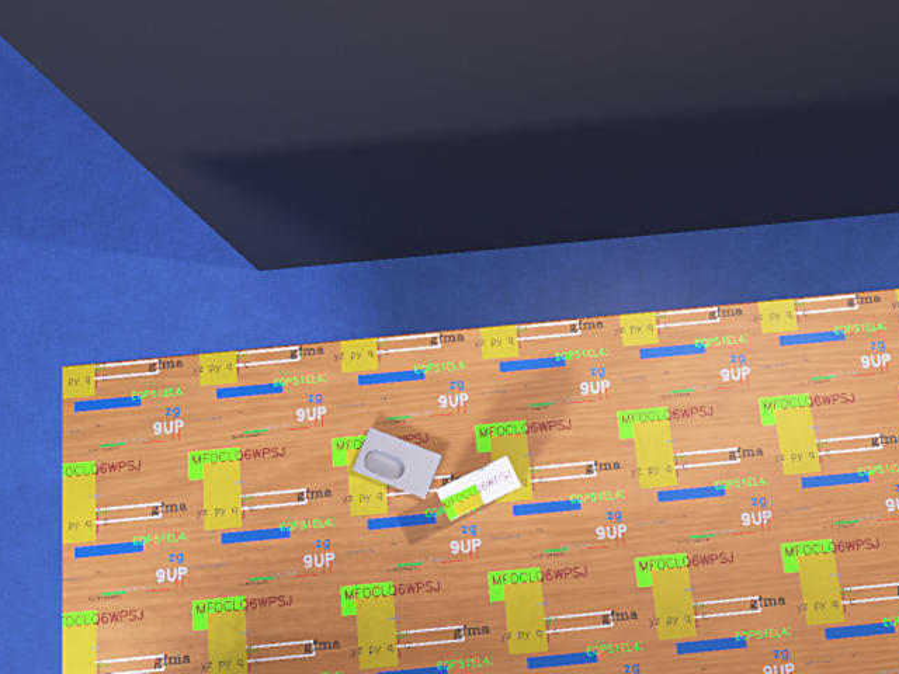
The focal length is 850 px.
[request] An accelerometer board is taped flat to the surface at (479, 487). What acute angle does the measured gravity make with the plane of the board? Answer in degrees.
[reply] 90 deg.
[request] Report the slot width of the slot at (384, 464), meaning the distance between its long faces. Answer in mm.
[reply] 26 mm.
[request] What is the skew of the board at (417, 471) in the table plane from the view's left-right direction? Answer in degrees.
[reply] 22 deg.
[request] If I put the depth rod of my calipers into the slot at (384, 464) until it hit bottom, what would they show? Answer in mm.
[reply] 12 mm.
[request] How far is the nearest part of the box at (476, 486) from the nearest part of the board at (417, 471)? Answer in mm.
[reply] 14 mm.
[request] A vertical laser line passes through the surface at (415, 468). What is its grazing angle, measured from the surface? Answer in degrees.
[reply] 90 deg.
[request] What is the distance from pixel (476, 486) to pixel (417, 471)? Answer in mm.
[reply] 100 mm.
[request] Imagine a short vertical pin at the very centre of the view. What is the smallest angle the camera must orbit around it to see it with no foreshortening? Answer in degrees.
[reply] 79 deg.
